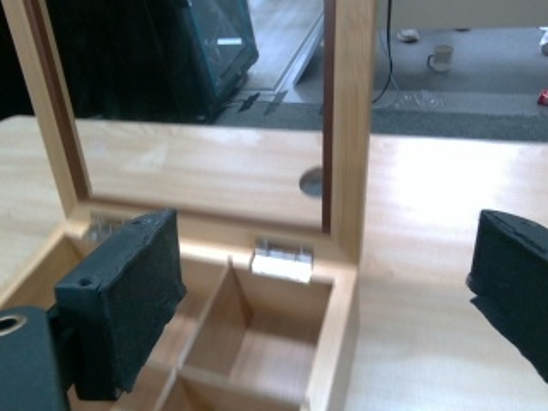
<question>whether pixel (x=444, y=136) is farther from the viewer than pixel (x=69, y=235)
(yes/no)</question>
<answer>yes</answer>
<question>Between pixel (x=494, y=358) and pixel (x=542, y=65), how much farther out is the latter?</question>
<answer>Pixel (x=542, y=65) sits 138.8 cm further back.</answer>
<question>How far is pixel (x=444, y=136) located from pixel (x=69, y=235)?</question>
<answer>I'd say 141.3 cm.</answer>
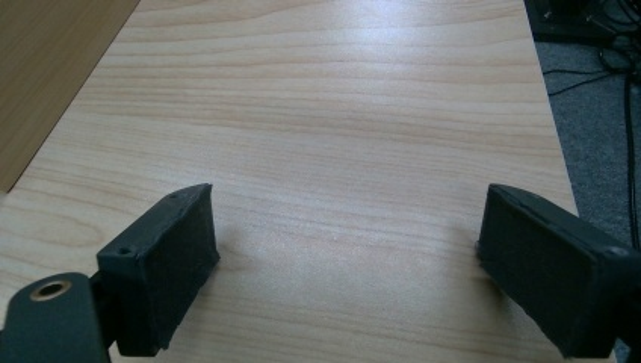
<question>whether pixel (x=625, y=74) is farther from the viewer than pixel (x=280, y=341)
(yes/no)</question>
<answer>yes</answer>
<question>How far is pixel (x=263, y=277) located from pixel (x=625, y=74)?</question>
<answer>I'd say 142.1 cm.</answer>
